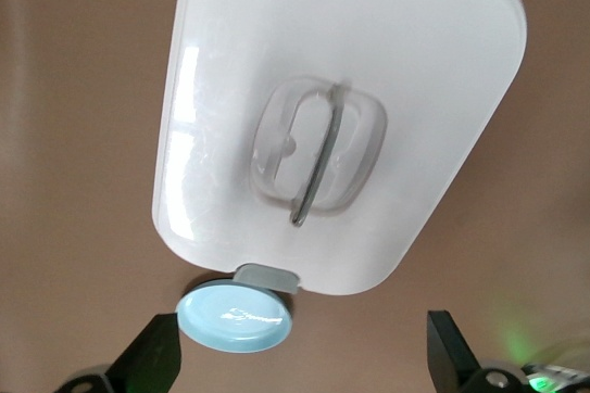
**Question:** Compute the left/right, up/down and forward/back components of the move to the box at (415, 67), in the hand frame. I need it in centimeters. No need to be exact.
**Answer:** 7 cm to the right, 11 cm up and 15 cm forward.

